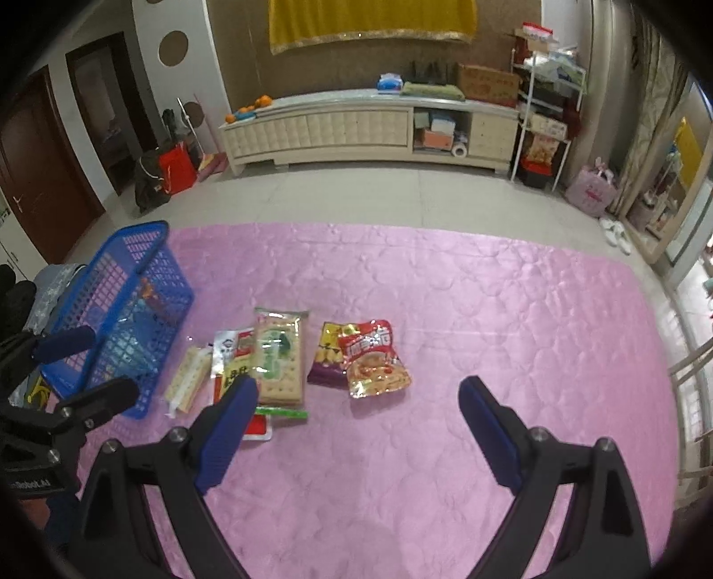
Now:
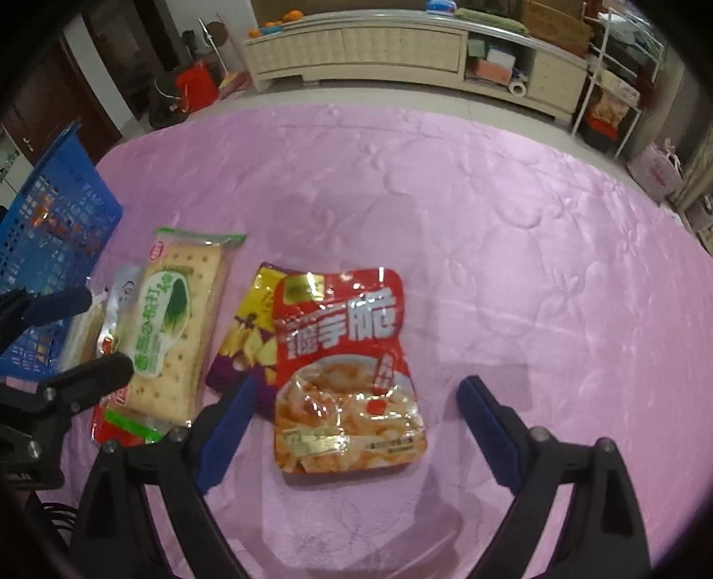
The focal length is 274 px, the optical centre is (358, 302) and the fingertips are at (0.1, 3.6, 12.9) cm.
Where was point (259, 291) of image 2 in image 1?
[328, 334]
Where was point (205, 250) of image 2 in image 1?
[292, 319]
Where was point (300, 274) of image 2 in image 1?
[346, 325]
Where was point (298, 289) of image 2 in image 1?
[348, 330]
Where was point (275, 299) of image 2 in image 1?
[338, 336]
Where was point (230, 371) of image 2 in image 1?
[323, 368]
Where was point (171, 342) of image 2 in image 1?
[285, 363]
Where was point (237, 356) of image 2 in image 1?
[324, 361]
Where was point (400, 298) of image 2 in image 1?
[390, 330]
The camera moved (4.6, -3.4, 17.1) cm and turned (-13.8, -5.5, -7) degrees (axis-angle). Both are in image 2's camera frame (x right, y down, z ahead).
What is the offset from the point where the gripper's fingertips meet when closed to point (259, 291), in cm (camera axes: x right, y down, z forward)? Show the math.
Match in image 1: (328, 334)
Lens distortion: small
With the camera's turn undone = (328, 334) rotated by (13.8, 5.5, 7) degrees = (355, 266)
Shift in x = 355 - 259 = 96 px
Pixels from centre = 355 - 358 = -3 px
Depth = (focal length * move right - pixels from centre * move ahead) / shift = (274 * 4.6 - (-3) * 17.1) / 96 = (1260.4 - (-51.3)) / 96 = 1311.7 / 96 = 13.7 cm
Right of the camera ≈ -5.1 cm
Down from the camera ≈ -0.6 cm
Offset = (right, down, depth) - fingertips = (-5.1, -0.6, 13.7) - (0.1, 3.6, 12.9) = (-5.2, -4.2, 0.8) cm
Would closing now pinch that exact spot? no
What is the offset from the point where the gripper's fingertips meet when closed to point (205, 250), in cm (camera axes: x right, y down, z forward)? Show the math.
Match in image 1: (292, 319)
Lens distortion: too large to triangulate
Estimated depth ≈ 13.8 cm
Right of the camera ≈ -8.8 cm
Down from the camera ≈ -3.0 cm
Offset = (right, down, depth) - fingertips = (-8.8, -3.0, 13.8) - (0.1, 3.6, 12.9) = (-8.9, -6.6, 0.9) cm
Would closing now pinch that exact spot? no
